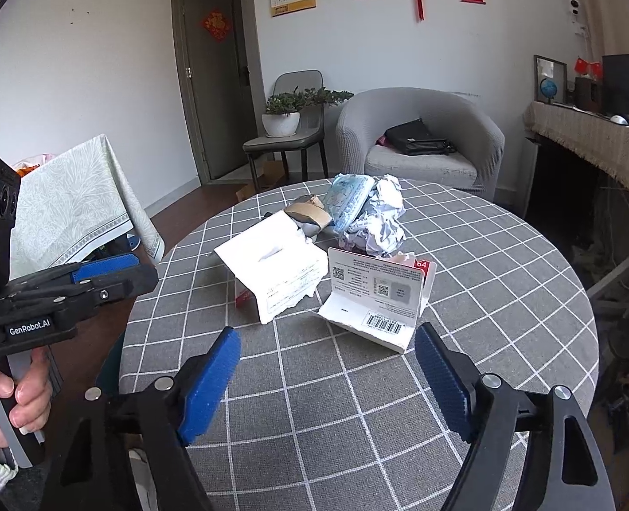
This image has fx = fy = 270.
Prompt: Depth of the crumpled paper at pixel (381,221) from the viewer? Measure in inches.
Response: 10.1

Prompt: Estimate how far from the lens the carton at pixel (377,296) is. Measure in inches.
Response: 7.7

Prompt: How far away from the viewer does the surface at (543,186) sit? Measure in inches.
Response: 40.7

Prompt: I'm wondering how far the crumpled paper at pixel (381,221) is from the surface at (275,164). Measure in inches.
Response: 70.6

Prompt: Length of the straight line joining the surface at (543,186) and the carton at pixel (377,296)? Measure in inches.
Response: 58.8

